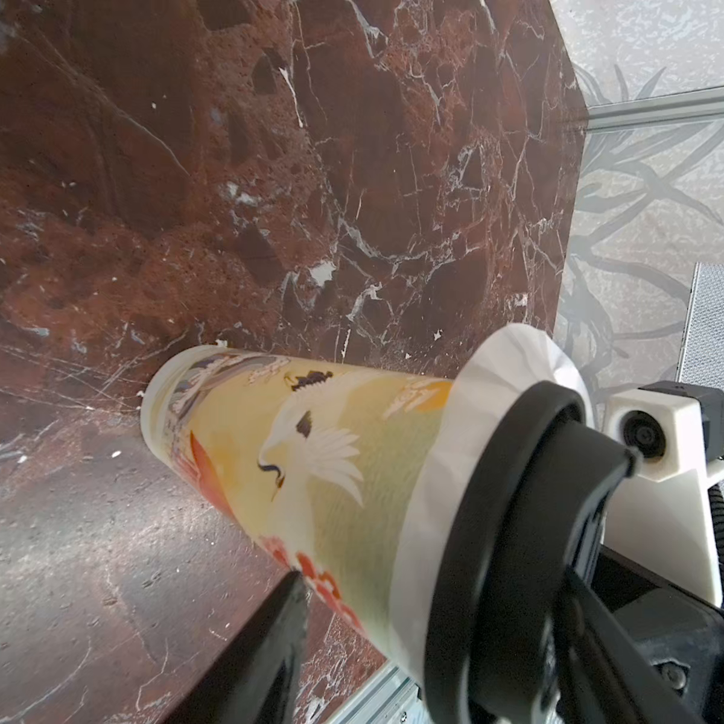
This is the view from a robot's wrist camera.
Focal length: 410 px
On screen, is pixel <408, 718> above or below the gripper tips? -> In the photo, pixel <408, 718> is below the gripper tips.
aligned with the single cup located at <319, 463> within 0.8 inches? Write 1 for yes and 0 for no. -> 0
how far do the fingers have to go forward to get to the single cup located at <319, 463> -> Roughly 1.7 centimeters ahead of the tips.
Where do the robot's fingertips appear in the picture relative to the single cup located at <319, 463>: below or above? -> In the picture, the robot's fingertips are below the single cup located at <319, 463>.
